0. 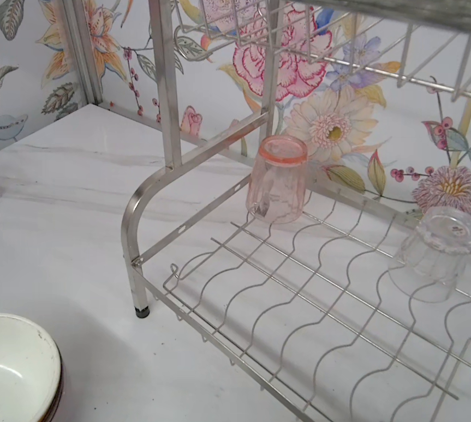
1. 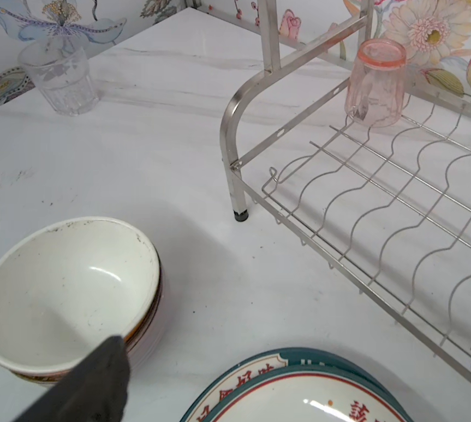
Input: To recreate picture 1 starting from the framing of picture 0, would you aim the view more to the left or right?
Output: left
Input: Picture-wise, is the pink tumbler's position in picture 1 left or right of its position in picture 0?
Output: right
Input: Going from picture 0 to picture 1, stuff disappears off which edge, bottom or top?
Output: top
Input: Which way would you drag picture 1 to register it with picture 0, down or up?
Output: down
